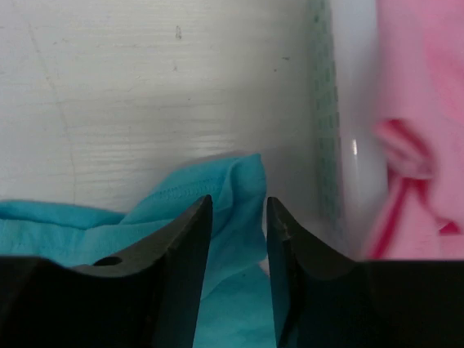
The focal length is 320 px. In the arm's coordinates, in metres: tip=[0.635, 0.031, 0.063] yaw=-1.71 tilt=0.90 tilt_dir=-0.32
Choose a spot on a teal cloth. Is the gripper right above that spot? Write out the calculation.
Teal cloth: at (70, 235)
Spot straight below the gripper: (232, 200)
Gap right in the image ~ -0.081 m
Gap up in the image ~ -0.017 m
Image right, in the arm's axes = (cos(yaw), sin(yaw)) = (cos(-1.71), sin(-1.71)) = (-0.139, -0.990)
Image up, in the arm's axes = (-sin(yaw), cos(yaw)) = (0.990, -0.139)
Move = gap right * image right + gap up * image up = -0.081 * (-0.139, -0.990) + (-0.017) * (0.990, -0.139) = (-0.006, 0.083) m
Target = tip + move = (0.635, 0.031) + (-0.006, 0.083) = (0.629, 0.114) m
Distance to move = sqrt((-0.006)**2 + 0.083**2) = 0.083 m
Lined up (within 0.02 m)? 0.083 >= 0.02, so no
